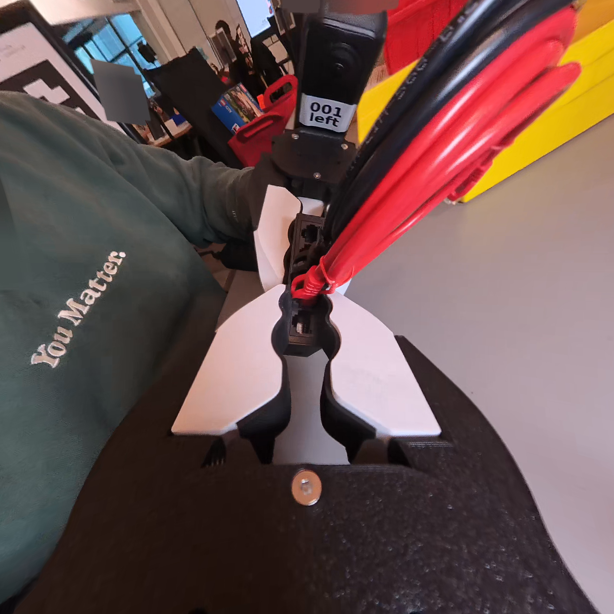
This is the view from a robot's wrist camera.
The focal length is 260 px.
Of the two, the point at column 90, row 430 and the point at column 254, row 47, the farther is the point at column 254, row 47.
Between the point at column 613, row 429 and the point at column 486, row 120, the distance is 18.9 centimetres.
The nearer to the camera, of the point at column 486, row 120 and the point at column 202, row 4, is the point at column 486, row 120.
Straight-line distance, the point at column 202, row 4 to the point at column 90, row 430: 707.9 centimetres.
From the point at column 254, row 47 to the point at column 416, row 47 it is 398.9 centimetres.
